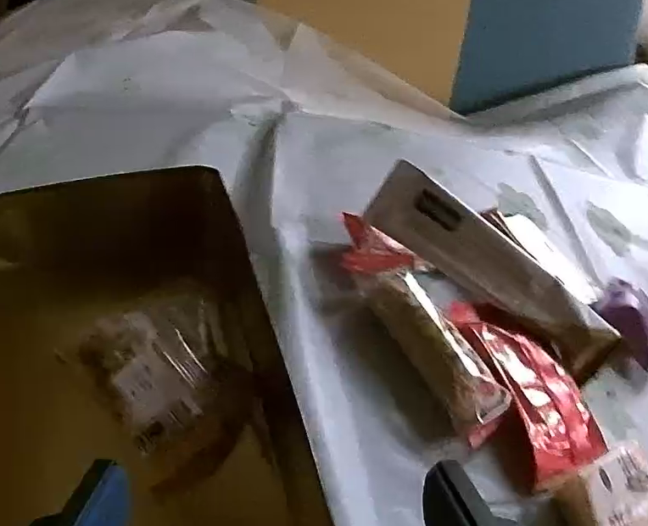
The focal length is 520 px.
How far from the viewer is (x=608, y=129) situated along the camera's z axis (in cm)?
81.7

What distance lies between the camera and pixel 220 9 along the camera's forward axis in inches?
30.41

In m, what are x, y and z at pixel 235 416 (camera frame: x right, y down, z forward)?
(-0.038, 0.067, 0.217)

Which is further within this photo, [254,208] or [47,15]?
[47,15]

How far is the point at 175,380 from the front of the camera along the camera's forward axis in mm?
201

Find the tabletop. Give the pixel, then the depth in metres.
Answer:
[133,131], 0.403 metres

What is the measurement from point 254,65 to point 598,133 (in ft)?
1.96

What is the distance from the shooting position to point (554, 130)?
2.781 ft

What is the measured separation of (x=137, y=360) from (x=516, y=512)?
185 mm

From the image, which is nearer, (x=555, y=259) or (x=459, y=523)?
(x=459, y=523)

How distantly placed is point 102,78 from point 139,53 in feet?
0.24

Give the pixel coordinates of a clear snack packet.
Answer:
[153, 377]

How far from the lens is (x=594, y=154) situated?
30.29 inches

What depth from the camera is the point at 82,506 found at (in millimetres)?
81

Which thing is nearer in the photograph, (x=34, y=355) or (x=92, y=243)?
(x=34, y=355)

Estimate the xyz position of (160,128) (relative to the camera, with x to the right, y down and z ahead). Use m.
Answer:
(-0.132, -0.114, 0.408)

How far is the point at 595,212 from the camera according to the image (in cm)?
42.4

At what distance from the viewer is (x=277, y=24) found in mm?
853

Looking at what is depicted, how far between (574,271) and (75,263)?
0.34 m
